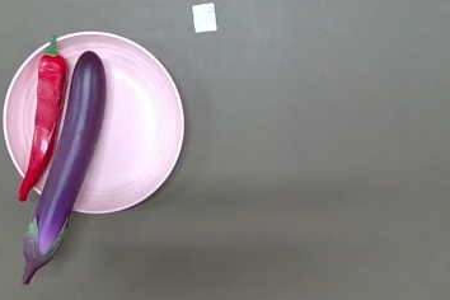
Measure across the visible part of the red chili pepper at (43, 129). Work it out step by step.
True size ≈ 14.6 cm
Opposite edges: (35, 184), (56, 49)
Apparent size = √((56 - 35)² + (184 - 49)²) = 137 px
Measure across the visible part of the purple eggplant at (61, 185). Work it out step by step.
True size ≈ 23.1 cm
Opposite edges: (37, 270), (98, 58)
Apparent size = √((98 - 37)² + (270 - 58)²) = 221 px
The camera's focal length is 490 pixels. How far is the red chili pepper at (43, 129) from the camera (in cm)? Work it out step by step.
Depth = focal length × true size / apparent size = 490 × 14.6 / 137 = 52.2 cm
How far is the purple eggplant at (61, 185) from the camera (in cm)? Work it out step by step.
Depth = focal length × true size / apparent size = 490 × 23.1 / 221 = 51.2 cm
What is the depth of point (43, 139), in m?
0.527
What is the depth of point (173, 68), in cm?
54.9
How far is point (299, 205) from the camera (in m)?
0.563
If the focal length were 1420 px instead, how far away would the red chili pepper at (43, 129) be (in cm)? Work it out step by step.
Depth = focal length × true size / apparent size = 1420 × 14.6 / 137 = 151.3 cm
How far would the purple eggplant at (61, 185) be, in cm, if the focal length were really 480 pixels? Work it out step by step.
Depth = focal length × true size / apparent size = 480 × 23.1 / 221 = 50.2 cm
